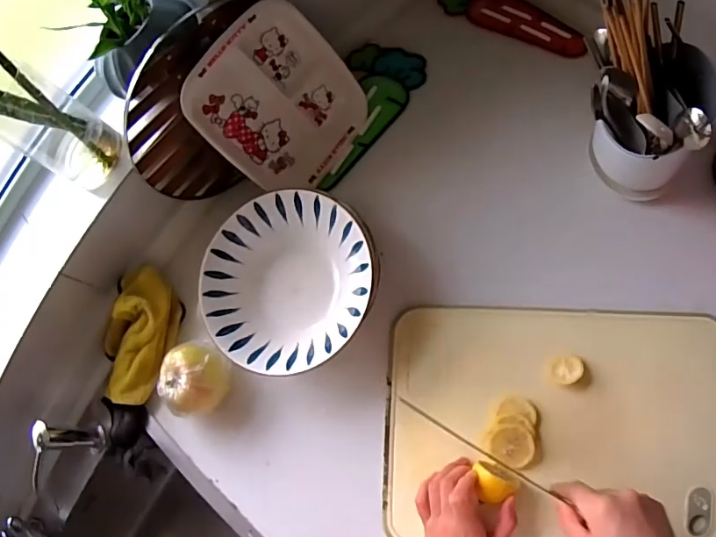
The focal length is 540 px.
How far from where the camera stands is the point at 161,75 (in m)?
0.541

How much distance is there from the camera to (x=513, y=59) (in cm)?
68.4

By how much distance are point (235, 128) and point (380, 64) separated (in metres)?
0.219

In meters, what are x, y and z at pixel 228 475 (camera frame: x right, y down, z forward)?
(-0.171, 0.249, 0.628)

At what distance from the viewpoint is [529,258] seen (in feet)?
1.968

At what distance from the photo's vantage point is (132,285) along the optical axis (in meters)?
0.648

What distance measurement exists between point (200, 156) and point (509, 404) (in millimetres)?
463

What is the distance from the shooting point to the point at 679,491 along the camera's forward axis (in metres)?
0.470

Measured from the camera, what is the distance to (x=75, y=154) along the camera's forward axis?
1.940 ft

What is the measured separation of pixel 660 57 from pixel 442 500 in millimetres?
505

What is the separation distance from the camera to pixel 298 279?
0.616m

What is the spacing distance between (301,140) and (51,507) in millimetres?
645

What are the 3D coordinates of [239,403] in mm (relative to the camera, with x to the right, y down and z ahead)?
(-149, 158, 636)

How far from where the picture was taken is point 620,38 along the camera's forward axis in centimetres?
45.8

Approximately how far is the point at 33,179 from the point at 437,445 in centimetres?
62.4

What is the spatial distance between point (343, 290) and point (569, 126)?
357 mm

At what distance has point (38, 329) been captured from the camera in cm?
61.3

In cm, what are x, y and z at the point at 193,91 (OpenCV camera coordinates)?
(-18.4, -19.3, 54.8)
